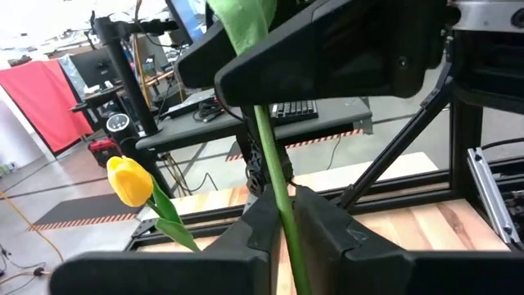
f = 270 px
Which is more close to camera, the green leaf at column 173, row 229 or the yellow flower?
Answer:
The yellow flower
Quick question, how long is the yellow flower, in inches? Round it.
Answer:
About 2 in
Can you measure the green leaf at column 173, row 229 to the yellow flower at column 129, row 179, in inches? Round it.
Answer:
About 3 in
